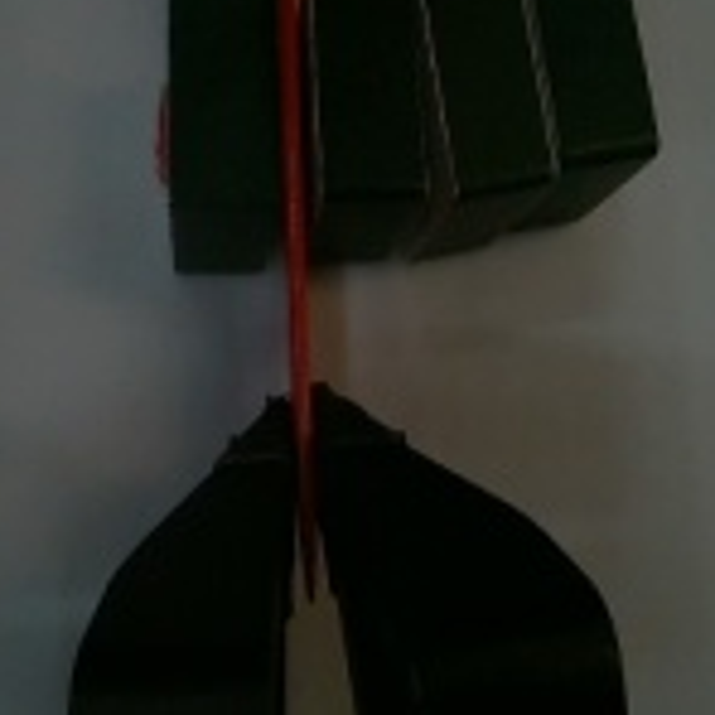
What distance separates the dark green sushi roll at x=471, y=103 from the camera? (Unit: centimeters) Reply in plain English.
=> Along the camera's viewing axis, the dark green sushi roll at x=471, y=103 is 13.2 cm out.
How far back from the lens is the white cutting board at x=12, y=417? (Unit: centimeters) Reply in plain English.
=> In camera coordinates, the white cutting board at x=12, y=417 has a depth of 14.1 cm.
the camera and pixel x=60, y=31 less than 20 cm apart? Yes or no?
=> yes
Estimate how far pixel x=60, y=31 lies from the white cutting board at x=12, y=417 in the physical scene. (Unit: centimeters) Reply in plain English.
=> The distance from the white cutting board at x=12, y=417 to pixel x=60, y=31 is 6.4 cm.
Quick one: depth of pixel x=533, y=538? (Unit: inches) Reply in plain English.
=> The distance between the lens and pixel x=533, y=538 is 3.5 in.
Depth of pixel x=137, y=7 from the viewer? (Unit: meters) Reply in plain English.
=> In camera coordinates, pixel x=137, y=7 has a depth of 0.158 m.
